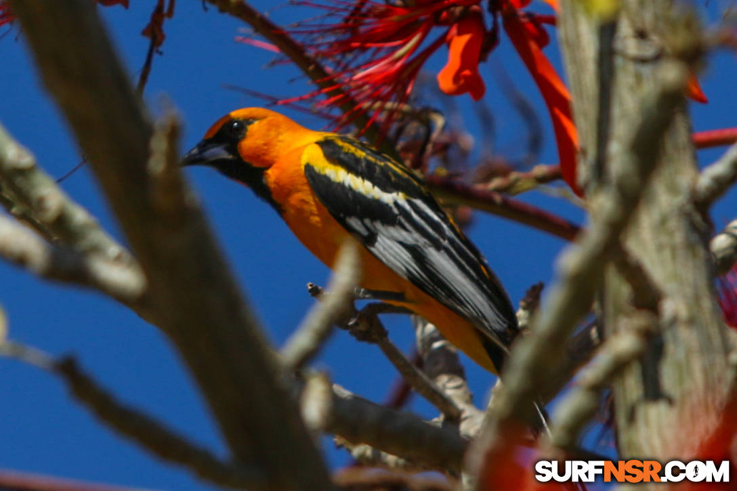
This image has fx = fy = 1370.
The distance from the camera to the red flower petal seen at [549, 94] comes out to 21 inches.
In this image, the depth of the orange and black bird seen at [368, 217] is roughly 24 inches.
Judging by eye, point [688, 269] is 15 inches from the camera.
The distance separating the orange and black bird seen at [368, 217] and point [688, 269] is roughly 10 inches.
